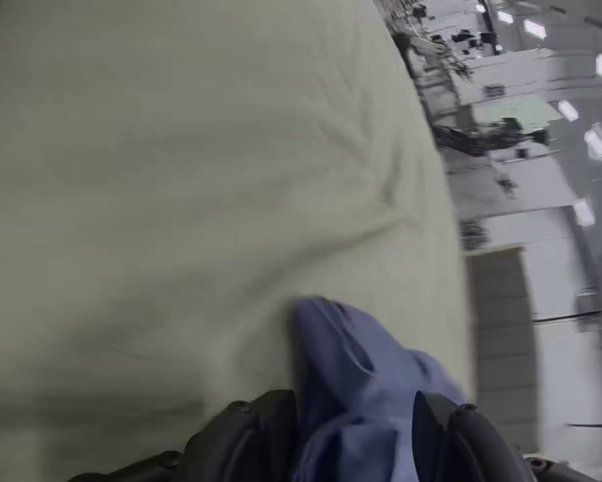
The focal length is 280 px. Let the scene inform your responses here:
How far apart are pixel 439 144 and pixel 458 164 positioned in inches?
45.78

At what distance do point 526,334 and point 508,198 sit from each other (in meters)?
2.221

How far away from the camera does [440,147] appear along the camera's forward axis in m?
2.493

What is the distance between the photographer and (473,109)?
9.853 feet

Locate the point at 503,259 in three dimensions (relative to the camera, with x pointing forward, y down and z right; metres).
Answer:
(1.235, 0.078, 1.102)

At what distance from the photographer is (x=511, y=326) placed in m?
1.007

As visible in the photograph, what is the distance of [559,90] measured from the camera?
3.611 metres

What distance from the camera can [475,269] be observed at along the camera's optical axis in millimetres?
1307

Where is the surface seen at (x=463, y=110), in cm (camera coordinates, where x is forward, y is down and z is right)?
(306.3, -186.6, 208.7)

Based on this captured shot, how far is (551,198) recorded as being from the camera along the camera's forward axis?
2.127 meters

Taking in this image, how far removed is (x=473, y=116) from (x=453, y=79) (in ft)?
1.866

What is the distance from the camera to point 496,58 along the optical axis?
3.962 metres

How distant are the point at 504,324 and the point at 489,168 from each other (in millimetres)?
2779

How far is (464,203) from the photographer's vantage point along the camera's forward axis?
284.3 centimetres

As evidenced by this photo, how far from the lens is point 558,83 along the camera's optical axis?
353.6 centimetres

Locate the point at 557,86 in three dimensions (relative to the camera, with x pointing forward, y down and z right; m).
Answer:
(3.586, -3.715, 5.199)

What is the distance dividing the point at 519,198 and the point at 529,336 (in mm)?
2228
